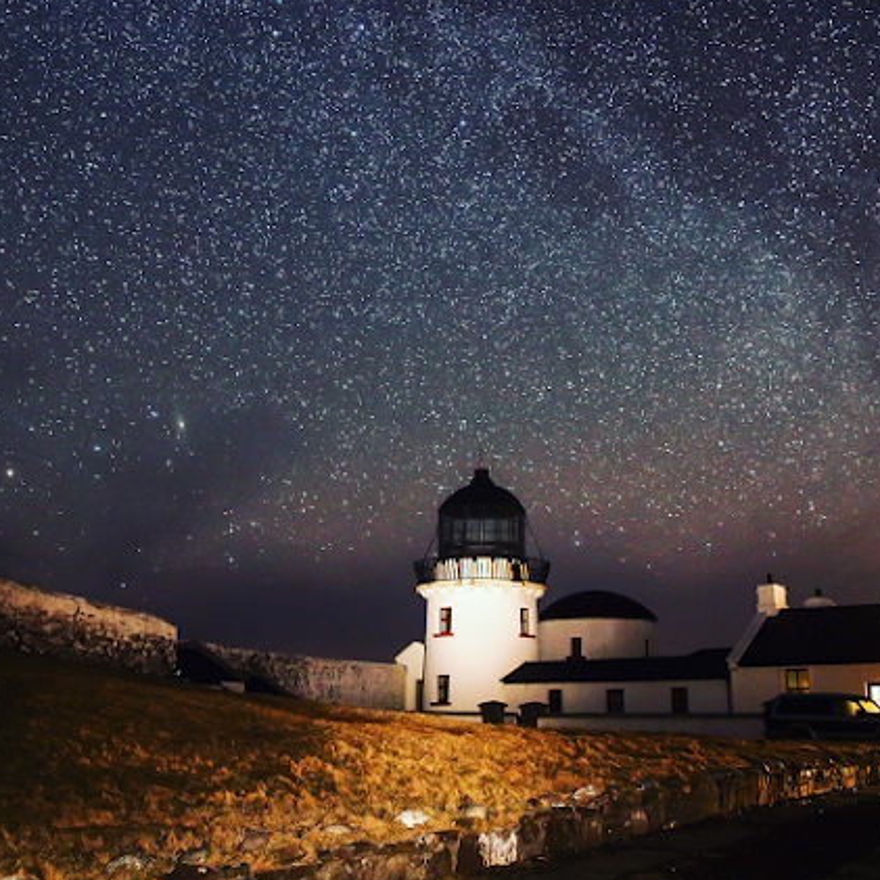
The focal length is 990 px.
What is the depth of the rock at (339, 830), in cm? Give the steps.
Opposite edges: (323, 829), (352, 829)
Physical size: about 23.2 cm
Apparent size = 352 - 323 = 29 px
Distance = focal length * physical size / apparent size = 990 * 23.2 / 29 = 792.0 cm
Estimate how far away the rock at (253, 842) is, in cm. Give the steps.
Opposite edges: (241, 840), (269, 840)
Physical size: about 20.9 cm
Apparent size = 269 - 241 = 28 px
Distance = focal length * physical size / apparent size = 990 * 20.9 / 28 = 739.0 cm
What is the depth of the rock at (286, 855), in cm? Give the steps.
Opposite edges: (272, 859), (301, 841)
Physical size: about 24.4 cm
Apparent size = sqrt((301 - 272)^2 + (859 - 841)^2) = 34 px
Distance = focal length * physical size / apparent size = 990 * 24.4 / 34 = 710.5 cm
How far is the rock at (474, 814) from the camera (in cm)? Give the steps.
Opposite edges: (458, 815), (486, 815)
Physical size: about 25.0 cm
Apparent size = 486 - 458 = 28 px
Distance = focal length * physical size / apparent size = 990 * 25.0 / 28 = 883.9 cm
